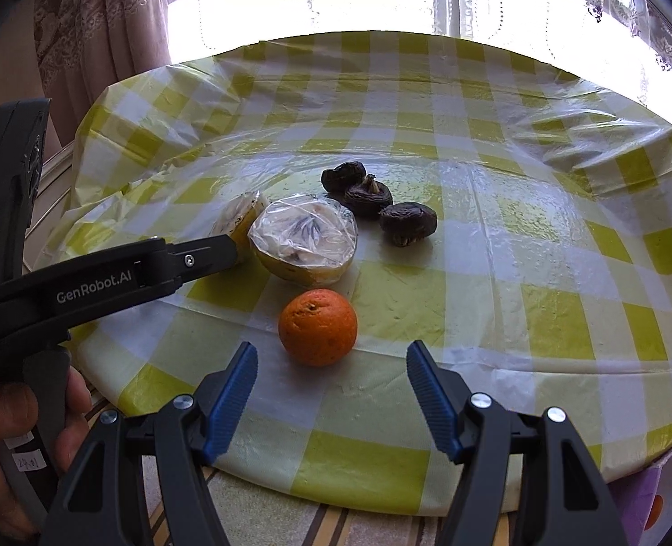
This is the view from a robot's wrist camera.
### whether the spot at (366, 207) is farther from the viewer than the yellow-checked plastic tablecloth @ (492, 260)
Yes.

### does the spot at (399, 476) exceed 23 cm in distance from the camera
No.

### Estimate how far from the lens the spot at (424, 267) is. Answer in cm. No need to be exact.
About 18 cm.

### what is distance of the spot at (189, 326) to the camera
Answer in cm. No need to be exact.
Roughly 16 cm.

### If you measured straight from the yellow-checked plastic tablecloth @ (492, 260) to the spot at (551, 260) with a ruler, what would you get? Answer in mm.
approx 58 mm

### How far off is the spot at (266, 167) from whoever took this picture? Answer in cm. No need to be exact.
Approximately 30 cm.

